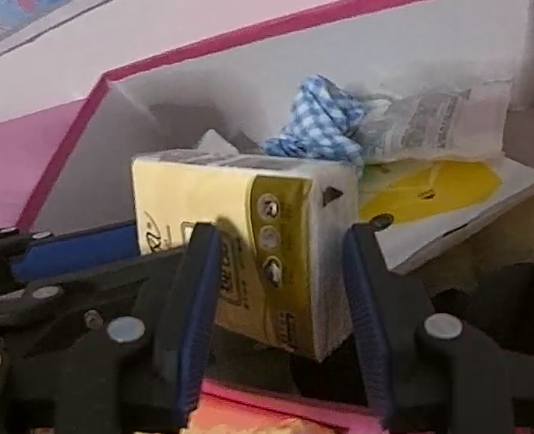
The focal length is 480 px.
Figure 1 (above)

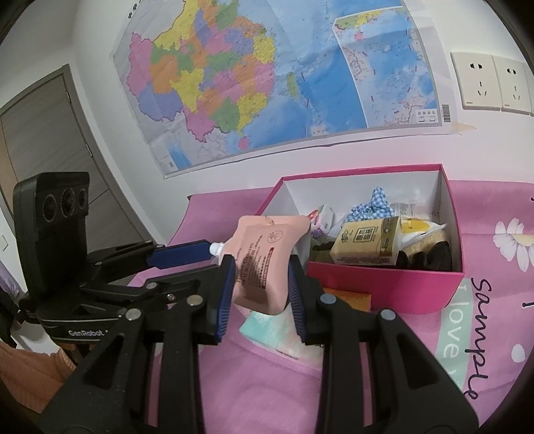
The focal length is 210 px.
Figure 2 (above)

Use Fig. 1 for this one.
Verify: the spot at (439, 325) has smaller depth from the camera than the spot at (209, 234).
Yes
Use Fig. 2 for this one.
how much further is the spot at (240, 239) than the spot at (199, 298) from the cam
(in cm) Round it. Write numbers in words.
Eight centimetres
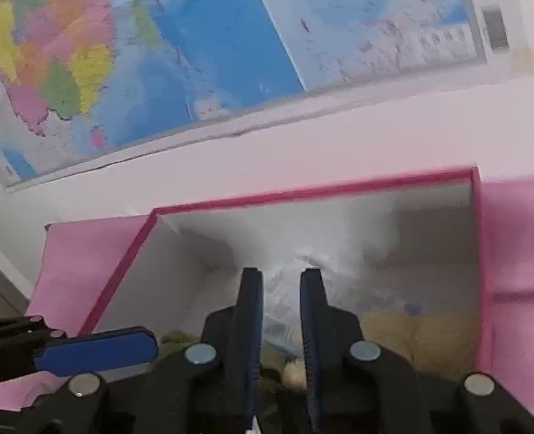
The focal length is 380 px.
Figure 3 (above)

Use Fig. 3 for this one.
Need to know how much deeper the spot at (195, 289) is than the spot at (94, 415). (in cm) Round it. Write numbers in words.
Thirty-three centimetres
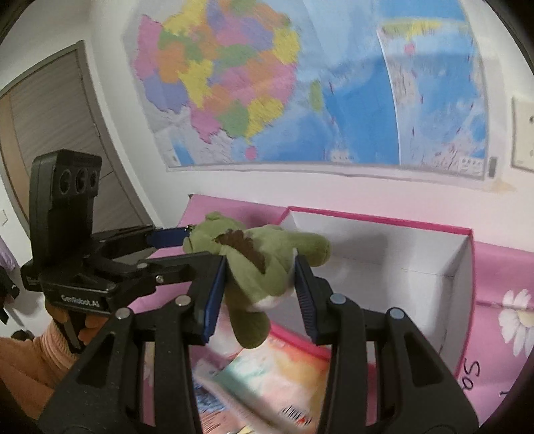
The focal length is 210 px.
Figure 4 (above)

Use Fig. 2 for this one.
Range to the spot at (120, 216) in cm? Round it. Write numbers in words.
One hundred twenty-nine centimetres
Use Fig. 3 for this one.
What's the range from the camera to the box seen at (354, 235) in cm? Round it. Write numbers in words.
Twenty-eight centimetres
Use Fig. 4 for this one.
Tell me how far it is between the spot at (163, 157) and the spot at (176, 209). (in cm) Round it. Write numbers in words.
Thirty-three centimetres
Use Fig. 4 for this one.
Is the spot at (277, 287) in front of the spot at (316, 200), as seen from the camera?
Yes
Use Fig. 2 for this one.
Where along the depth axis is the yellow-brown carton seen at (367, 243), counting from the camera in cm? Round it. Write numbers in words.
Nineteen centimetres
